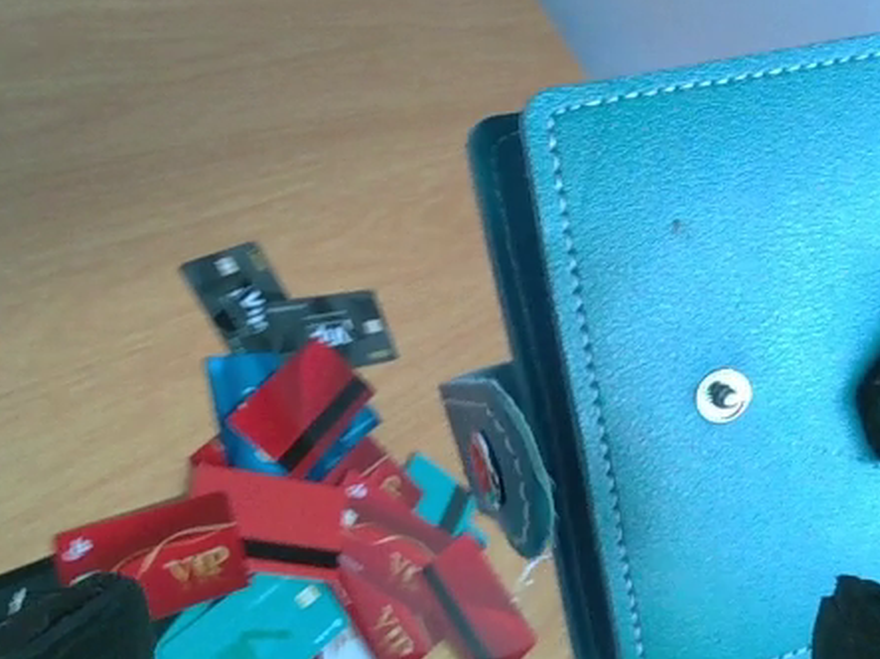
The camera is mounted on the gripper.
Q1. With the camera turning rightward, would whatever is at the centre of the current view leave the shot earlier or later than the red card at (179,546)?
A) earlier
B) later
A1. B) later

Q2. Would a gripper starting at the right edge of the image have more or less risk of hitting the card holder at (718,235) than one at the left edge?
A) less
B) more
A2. B) more

